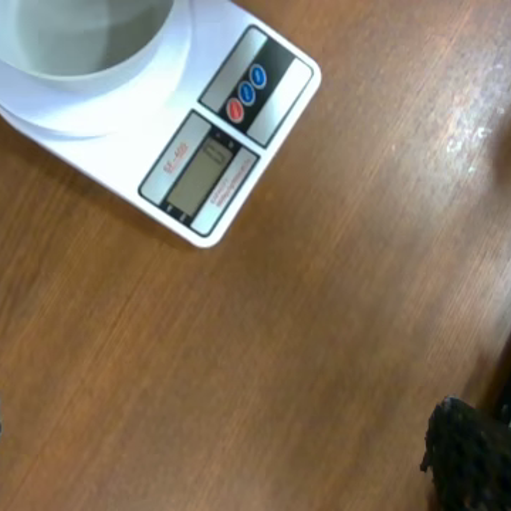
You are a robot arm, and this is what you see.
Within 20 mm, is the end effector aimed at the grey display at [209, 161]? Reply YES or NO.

YES.

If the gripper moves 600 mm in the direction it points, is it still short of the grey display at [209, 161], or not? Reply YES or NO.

NO.

